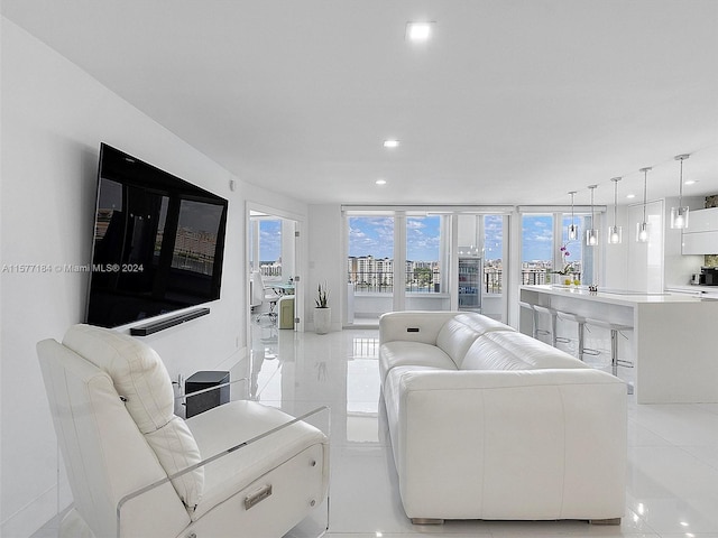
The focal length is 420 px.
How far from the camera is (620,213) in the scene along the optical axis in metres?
7.66

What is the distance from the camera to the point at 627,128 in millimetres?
3227

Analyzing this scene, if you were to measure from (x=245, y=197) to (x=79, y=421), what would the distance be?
4.43m

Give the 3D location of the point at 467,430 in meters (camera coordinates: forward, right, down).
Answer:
(1.97, 0.51, 0.77)

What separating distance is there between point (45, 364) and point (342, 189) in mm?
4969

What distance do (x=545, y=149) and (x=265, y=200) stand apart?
3798mm

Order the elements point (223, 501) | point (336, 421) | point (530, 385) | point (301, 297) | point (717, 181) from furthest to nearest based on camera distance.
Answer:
1. point (301, 297)
2. point (717, 181)
3. point (336, 421)
4. point (530, 385)
5. point (223, 501)

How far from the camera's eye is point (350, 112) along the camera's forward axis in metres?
2.92

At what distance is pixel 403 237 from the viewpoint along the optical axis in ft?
25.8

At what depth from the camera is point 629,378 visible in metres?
4.72

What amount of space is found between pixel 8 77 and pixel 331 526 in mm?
2544

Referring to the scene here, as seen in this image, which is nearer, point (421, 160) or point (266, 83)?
point (266, 83)

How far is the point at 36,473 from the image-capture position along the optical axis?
2.00 meters

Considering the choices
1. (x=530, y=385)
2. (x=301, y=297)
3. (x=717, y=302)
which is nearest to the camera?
(x=530, y=385)

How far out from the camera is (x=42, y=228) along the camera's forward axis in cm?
205

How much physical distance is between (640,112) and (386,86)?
1.82 m

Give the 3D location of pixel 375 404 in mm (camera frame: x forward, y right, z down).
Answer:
(3764, 146, 1217)

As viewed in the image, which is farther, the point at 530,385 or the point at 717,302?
the point at 717,302

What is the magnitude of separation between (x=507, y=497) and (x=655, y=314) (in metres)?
2.89

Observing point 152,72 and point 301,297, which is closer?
point 152,72

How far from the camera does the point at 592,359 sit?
549 cm

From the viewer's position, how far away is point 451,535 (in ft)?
6.54

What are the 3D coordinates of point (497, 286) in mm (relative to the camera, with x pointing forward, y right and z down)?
(7969, 2642, 332)
